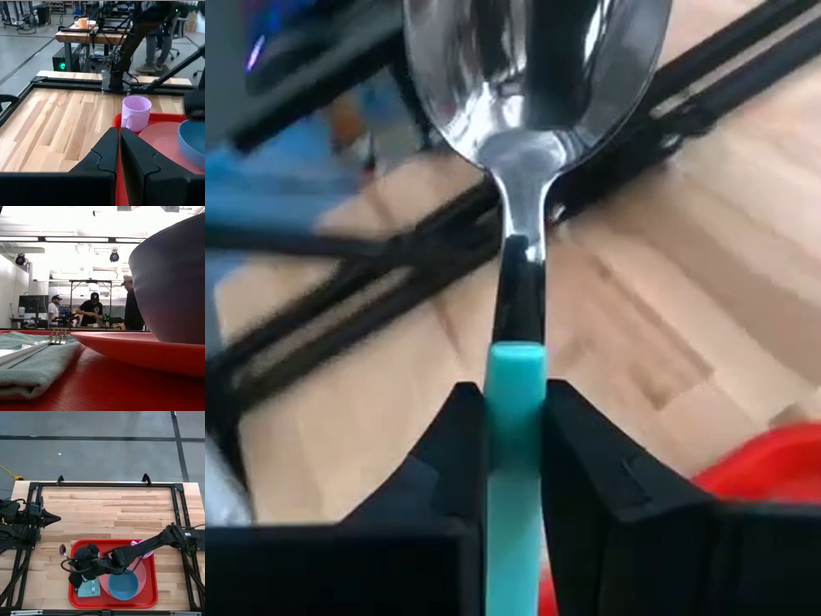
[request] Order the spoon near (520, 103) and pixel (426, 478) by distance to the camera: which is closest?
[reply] pixel (426, 478)
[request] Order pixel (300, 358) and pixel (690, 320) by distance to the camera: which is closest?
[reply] pixel (690, 320)
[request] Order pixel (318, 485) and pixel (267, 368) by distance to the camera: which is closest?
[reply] pixel (318, 485)
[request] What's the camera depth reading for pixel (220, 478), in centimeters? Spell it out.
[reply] thirty-seven centimetres
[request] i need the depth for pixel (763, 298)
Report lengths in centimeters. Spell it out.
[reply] thirty-seven centimetres
